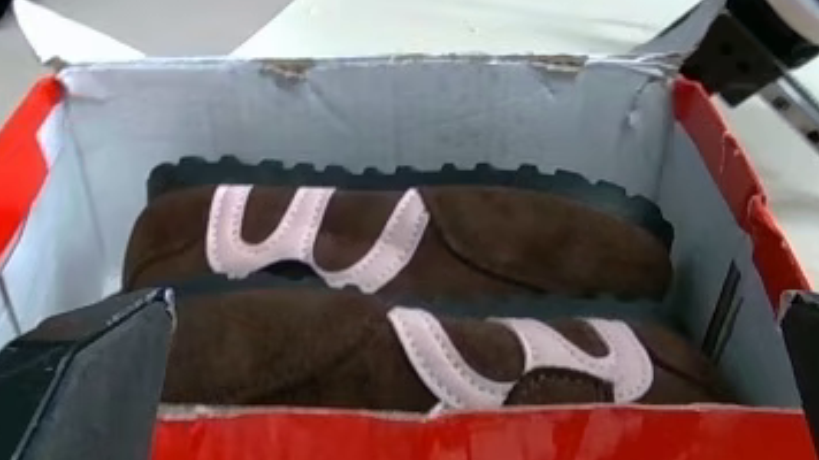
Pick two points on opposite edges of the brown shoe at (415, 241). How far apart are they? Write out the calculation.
Actual span ≈ 15.2 cm
Edges: (130, 239), (663, 244)
Apparent span = √((663 − 130)² + (244 − 239)²) = 533 px
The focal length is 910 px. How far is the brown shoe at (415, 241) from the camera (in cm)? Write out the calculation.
Depth = focal length × actual span / apparent span = 910 × 15.2 / 533 = 26.0 cm
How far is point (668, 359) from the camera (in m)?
0.223
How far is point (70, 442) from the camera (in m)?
0.072
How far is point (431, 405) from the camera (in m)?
0.202
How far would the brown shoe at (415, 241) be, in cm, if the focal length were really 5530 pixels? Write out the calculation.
Depth = focal length × actual span / apparent span = 5530 × 15.2 / 533 = 157.7 cm
